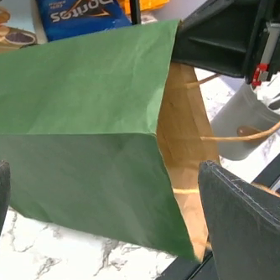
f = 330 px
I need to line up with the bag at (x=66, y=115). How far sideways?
Left: 3.4 cm
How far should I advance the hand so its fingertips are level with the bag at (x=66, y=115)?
9.0 cm
